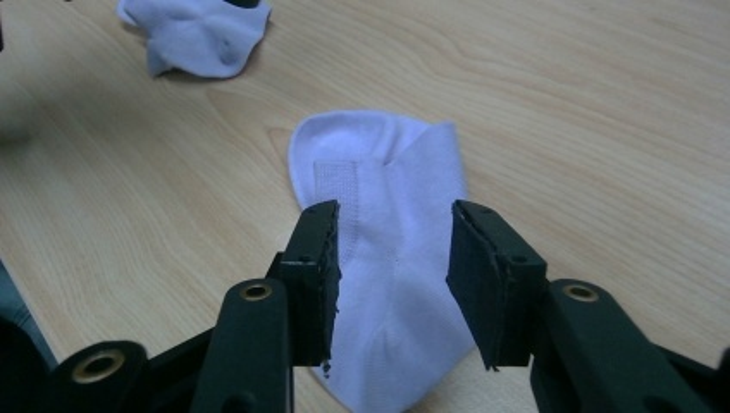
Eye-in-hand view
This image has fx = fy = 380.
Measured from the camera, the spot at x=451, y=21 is 9.8 in away.
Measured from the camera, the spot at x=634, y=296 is 5.5 in away.
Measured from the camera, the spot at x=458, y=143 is 7.4 in away.
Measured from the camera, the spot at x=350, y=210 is 5.8 in away.
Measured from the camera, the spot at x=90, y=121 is 8.4 in away.
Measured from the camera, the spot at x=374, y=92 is 8.4 in away.
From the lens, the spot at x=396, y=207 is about 6.2 in away.
